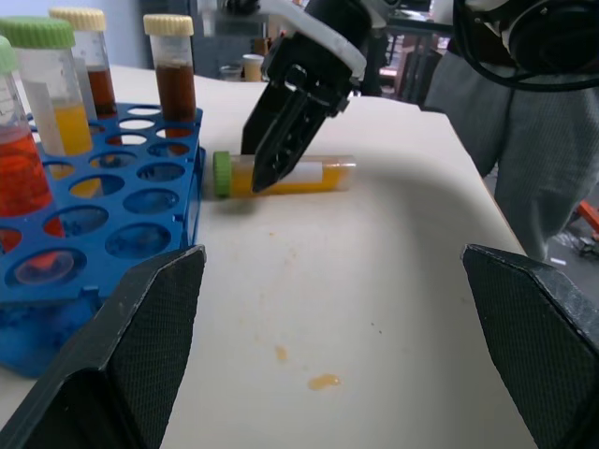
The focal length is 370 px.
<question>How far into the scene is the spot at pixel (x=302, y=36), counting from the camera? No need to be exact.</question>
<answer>23 cm</answer>
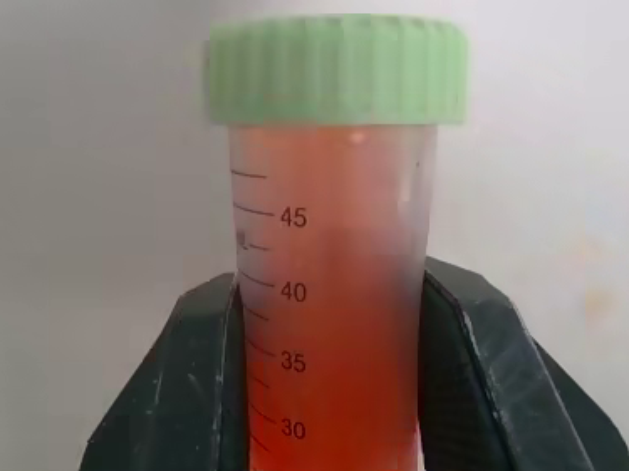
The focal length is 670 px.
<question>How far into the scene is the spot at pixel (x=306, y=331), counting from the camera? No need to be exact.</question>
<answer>8 cm</answer>
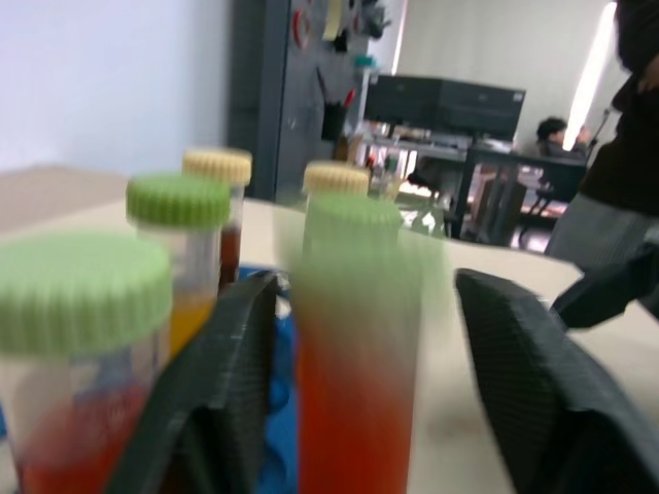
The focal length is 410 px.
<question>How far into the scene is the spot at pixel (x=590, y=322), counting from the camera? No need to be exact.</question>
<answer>21 cm</answer>
